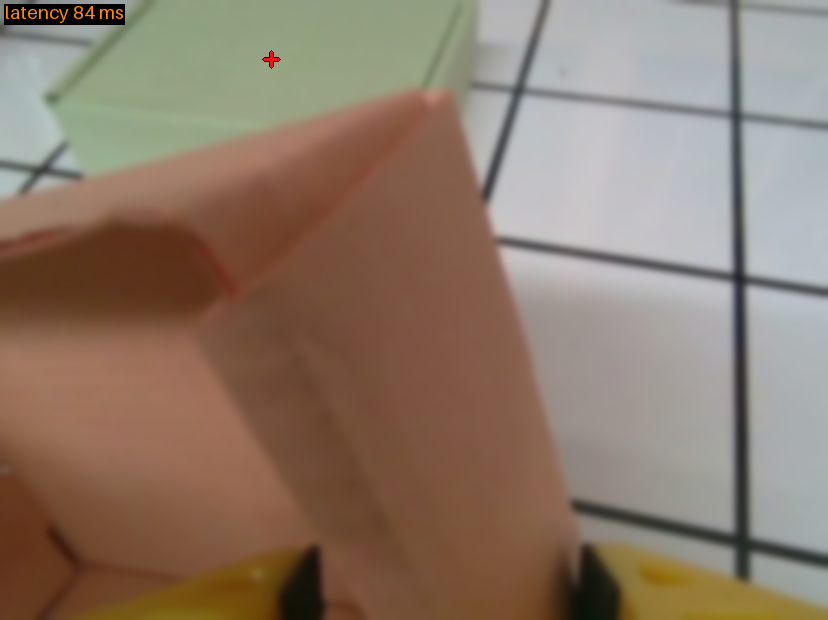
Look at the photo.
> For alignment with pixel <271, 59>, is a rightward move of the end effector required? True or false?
False.
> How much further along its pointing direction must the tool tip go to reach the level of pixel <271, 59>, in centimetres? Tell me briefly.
Pixel <271, 59>: 21.6 cm.
